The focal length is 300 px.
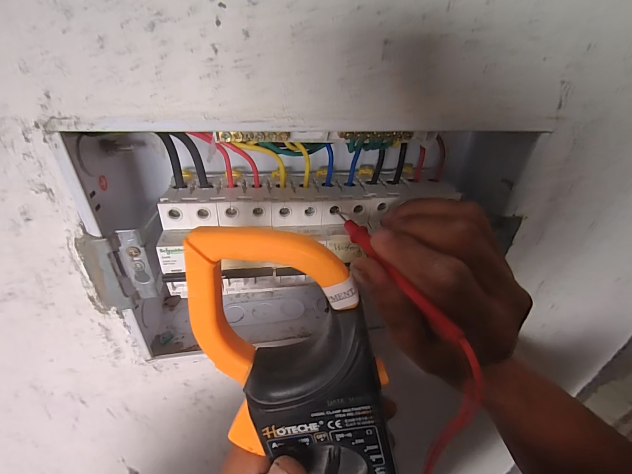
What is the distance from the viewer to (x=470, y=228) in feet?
0.52

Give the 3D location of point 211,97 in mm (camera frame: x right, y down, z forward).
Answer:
(-52, -69, 145)

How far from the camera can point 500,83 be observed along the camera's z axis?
0.17 metres

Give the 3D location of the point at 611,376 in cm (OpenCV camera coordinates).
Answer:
(38.5, 18.1, 39.9)

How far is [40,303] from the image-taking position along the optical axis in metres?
0.19

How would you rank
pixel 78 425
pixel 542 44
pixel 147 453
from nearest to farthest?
pixel 542 44
pixel 78 425
pixel 147 453

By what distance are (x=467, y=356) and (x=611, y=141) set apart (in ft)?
0.62

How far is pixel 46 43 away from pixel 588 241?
0.38 metres

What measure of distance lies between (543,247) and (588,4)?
170 millimetres

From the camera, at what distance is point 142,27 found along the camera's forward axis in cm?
12.6

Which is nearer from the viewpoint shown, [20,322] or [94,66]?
[94,66]

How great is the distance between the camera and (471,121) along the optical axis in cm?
17.3

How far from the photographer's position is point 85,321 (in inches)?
8.11

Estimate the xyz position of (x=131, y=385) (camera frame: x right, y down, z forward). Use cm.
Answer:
(-15.5, 12.5, 25.0)

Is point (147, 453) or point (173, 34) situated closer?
point (173, 34)

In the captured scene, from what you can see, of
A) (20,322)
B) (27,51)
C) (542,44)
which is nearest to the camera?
(27,51)

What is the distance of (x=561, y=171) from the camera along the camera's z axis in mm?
212

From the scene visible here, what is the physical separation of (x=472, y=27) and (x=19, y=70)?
0.21 m

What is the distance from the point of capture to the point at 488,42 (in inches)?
6.14

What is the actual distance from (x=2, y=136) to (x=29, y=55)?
4.2 cm

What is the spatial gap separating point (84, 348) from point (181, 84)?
20.4cm

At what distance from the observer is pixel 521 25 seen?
0.507 ft

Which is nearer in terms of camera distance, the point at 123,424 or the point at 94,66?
the point at 94,66
